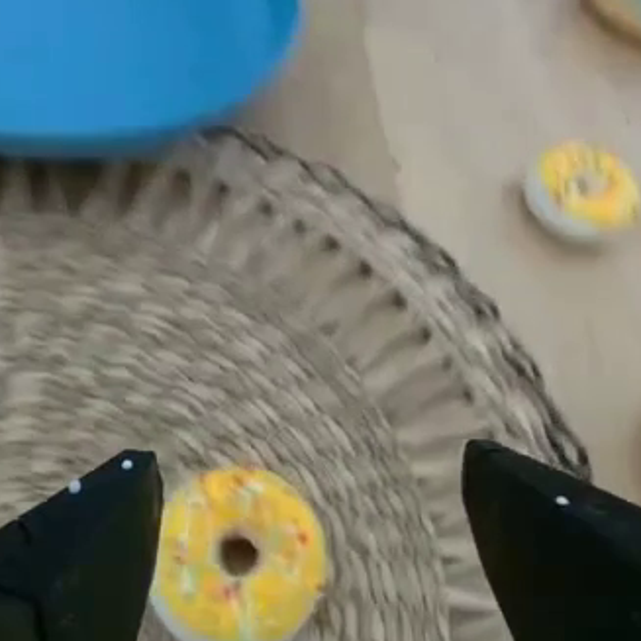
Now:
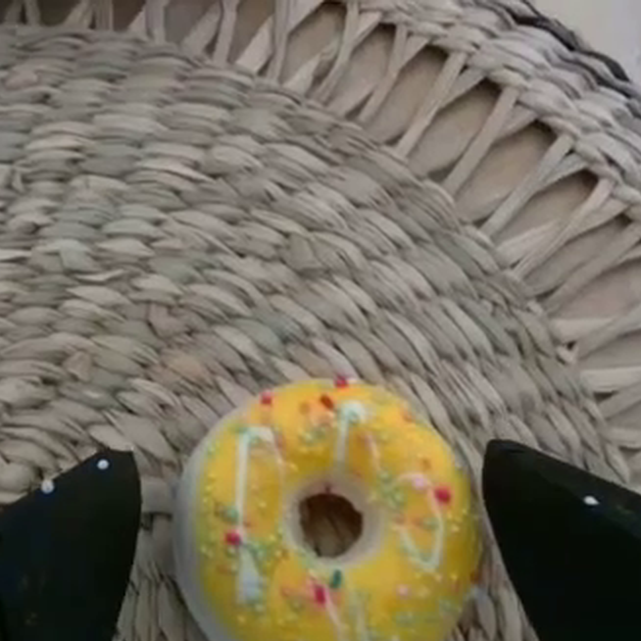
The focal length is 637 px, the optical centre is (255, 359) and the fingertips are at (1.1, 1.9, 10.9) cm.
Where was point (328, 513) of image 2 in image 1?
[237, 550]
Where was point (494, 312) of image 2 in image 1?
[356, 425]
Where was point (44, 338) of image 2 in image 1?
[64, 432]
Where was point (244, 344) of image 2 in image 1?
[192, 441]
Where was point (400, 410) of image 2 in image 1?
[282, 488]
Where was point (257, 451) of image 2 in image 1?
[196, 510]
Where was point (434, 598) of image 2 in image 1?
[295, 598]
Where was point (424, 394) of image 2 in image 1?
[306, 478]
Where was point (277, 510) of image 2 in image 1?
[206, 545]
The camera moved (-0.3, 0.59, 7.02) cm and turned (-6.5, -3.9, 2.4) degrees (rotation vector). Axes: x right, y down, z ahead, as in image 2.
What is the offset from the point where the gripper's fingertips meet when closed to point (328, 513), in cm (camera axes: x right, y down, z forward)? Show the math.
Same point in image 1: (237, 550)
Lens distortion: small
With the camera's turn undone = (237, 550) rotated by (6.5, 3.9, -2.4) degrees = (287, 473)
Parallax in x = 287 − 328 = -41 px
Pixels from centre = 287 − 255 = 32 px
Depth = (focal length × move right − pixels from centre × move ahead) / parallax = (637 × (-0.3) − 32 × 7.02) / (-41) = (-191.1 − 224.64) / (-41) = -415.74 / (-41) = 10.1 cm
Right of the camera = (x − centre x) × depth / focal length = (328 − 255) × 10.1 / 637 = 1.2 cm
Down from the camera = (y − centre y) × depth / focal length = (513 − 359) × 10.1 / 637 = 2.4 cm
From the fingertips = (right, down, depth) − fingertips = (1.2, 2.4, 10.1) − (1.1, 1.9, 10.9) = (0.1, 0.5, -0.8) cm
Between the fingers? yes
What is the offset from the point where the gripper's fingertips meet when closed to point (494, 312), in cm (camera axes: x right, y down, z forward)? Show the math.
Same point in image 1: (356, 425)
Lens distortion: small
With the camera's turn undone = (356, 425) rotated by (6.5, 3.9, -2.4) degrees = (402, 348)
Parallax in x = 402 − 494 = -92 px
Pixels from centre = 402 − 255 = 147 px
Depth = (focal length × move right − pixels from centre × move ahead) / parallax = (637 × (-0.3) − 147 × 7.02) / (-92) = (-191.1 − 1031.94) / (-92) = -1223.04 / (-92) = 13.3 cm
Right of the camera = (x − centre x) × depth / focal length = (494 − 255) × 13.3 / 637 = 5.0 cm
Down from the camera = (y − centre y) × depth / focal length = (312 − 359) × 13.3 / 637 = -1.0 cm
From the fingertips = (right, down, depth) − fingertips = (5.0, -1.0, 13.3) − (1.1, 1.9, 10.9) = (3.9, -2.9, 2.4) cm
Between the fingers? no
